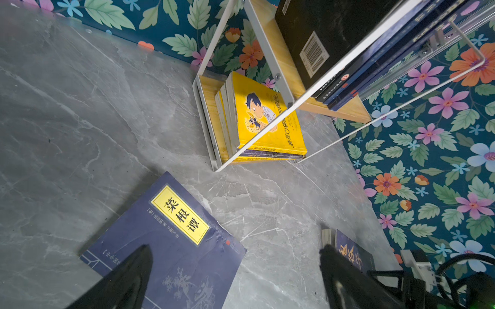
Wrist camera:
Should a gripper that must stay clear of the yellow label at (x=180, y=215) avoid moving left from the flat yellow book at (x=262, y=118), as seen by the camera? yes
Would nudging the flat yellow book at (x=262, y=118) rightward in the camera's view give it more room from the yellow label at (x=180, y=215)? yes
